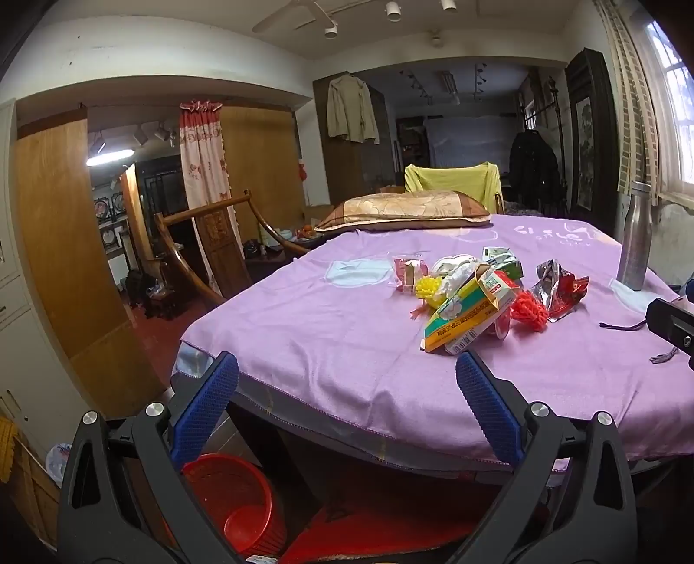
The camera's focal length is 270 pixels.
Prompt: What's the camera depth reading for the point at (152, 155)? (Unit: cm)
Response: 264 cm

Prompt: Tell me the distance between the point at (256, 119) and the point at (172, 150). (Unit: cm)
Response: 187 cm

Prompt: Along the viewing direction, how far away is the point at (539, 432)? (Unit: cm)
Response: 5 cm

Prompt: what is distance of the point at (352, 87) to the camera
(Unit: cm)
Response: 213 cm

Prompt: Where along the depth axis is the point at (190, 135), counting from the camera? (Unit: cm)
Response: 146 cm

Prompt: depth from camera for the point at (172, 150)
(Unit: cm)
Response: 288 cm

